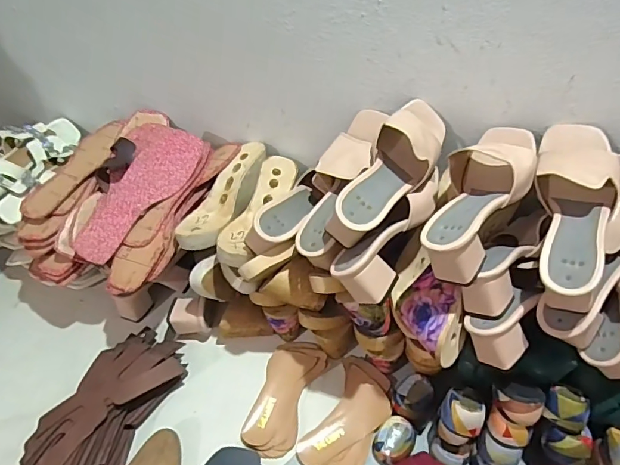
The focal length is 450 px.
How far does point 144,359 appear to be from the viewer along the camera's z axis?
677 millimetres

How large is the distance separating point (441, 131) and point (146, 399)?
572 millimetres

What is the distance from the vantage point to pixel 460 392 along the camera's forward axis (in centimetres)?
59.2

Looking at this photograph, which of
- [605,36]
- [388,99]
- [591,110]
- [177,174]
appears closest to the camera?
[605,36]

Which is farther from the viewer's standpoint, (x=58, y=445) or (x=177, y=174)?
(x=177, y=174)

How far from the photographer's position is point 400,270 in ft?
2.047

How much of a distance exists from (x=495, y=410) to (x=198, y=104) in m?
0.654

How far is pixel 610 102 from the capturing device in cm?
52.6

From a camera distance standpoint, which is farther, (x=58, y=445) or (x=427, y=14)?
(x=58, y=445)

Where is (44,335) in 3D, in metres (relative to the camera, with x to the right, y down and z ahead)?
(-0.463, 0.180, 0.777)

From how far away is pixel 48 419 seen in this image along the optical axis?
61.3cm

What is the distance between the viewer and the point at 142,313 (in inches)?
31.34

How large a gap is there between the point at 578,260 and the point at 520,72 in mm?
240

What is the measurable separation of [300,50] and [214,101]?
0.196m

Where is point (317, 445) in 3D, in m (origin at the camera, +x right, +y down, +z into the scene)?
(0.011, 0.300, 0.628)

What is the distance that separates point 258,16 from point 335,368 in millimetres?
536

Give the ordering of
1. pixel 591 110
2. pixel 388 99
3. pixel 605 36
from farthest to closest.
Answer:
1. pixel 388 99
2. pixel 591 110
3. pixel 605 36

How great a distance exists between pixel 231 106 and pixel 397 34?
12.10 inches

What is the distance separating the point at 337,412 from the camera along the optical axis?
0.655 metres

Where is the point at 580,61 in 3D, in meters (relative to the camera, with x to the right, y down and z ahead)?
(0.310, -0.196, 0.511)

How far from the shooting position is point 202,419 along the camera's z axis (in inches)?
26.20

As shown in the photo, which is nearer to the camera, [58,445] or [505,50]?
[505,50]

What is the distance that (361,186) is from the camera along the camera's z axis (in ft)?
1.727
